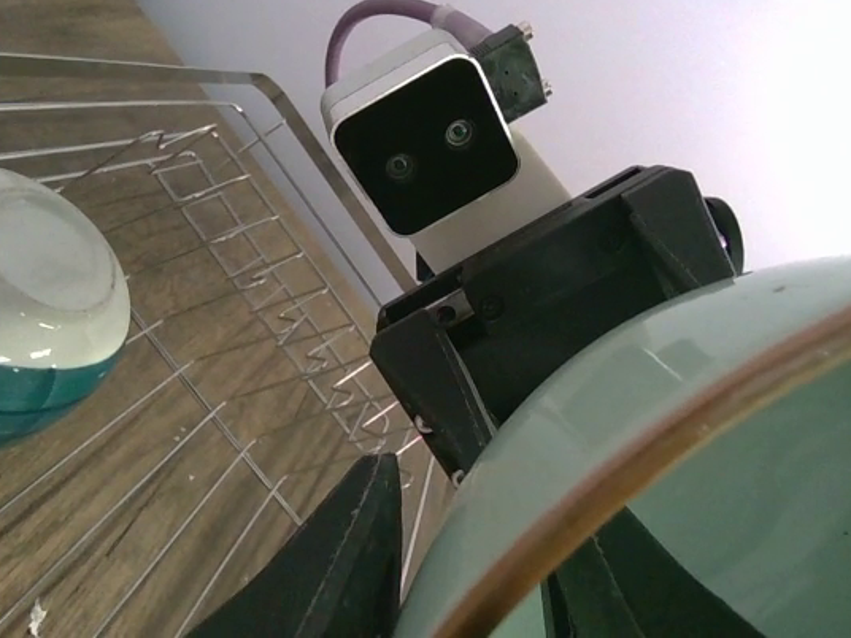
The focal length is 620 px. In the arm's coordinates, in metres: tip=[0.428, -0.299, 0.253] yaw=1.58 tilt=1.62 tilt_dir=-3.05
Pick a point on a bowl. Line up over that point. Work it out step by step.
Bowl: pixel (40, 319)
Spot straight below the gripper: below the image
Error right in the image ~ -0.065 m
Error up in the image ~ 0.124 m
Image right, in the arm's axes = (cos(yaw), sin(yaw)) = (cos(1.58), sin(1.58)) = (-0.009, 1.000)
Image up, in the arm's axes = (-sin(yaw), cos(yaw)) = (-1.000, -0.009)
Move = error right * image right + error up * image up = -0.065 * (-0.009, 1.000) + 0.124 * (-1.000, -0.009) = (-0.123, -0.066) m
Target = tip + move = (0.428, -0.299) + (-0.123, -0.066) = (0.305, -0.365) m
Length of the move = sqrt((-0.123)**2 + (-0.066)**2) = 0.140 m
Lined up to begin with (within 0.02 m)? 0.140 >= 0.02, so no
